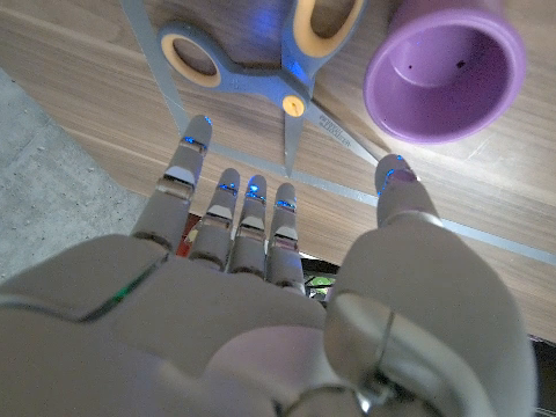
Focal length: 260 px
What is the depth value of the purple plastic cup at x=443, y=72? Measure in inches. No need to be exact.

5 inches or so.

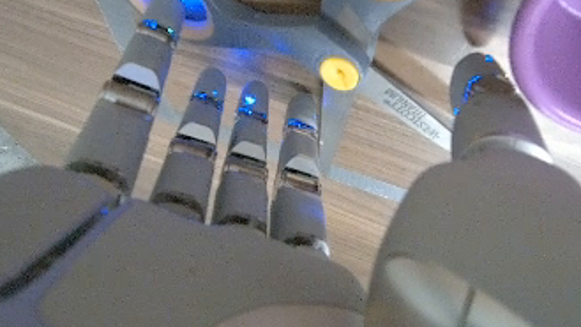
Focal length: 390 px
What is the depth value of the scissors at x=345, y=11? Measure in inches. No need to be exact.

6 inches or so.

